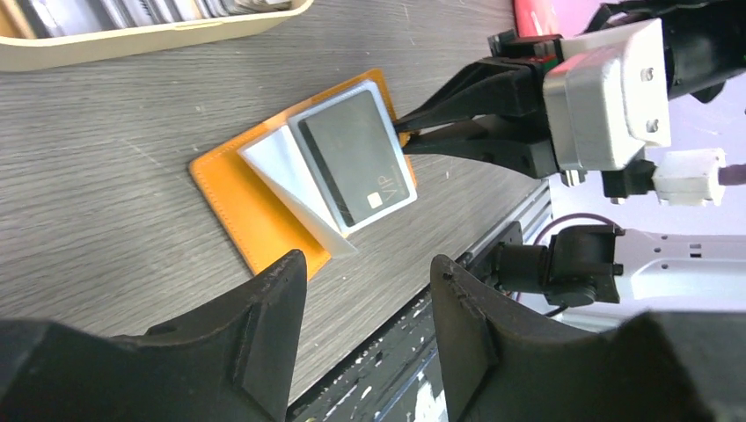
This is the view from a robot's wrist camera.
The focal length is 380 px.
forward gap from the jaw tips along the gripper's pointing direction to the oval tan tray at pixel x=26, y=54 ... 41mm
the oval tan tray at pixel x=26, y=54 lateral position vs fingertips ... 115mm to the left
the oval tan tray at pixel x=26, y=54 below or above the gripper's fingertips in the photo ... above
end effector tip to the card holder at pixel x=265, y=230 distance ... 110mm
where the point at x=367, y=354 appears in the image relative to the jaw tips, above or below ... below
